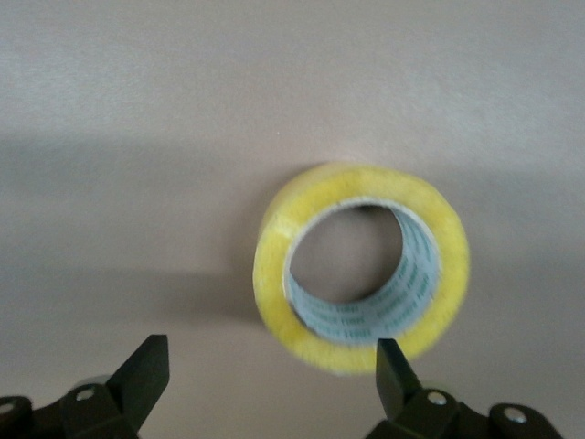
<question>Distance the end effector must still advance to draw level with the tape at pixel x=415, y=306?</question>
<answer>It's 23 millimeters.</answer>
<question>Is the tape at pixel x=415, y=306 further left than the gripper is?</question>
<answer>nope</answer>
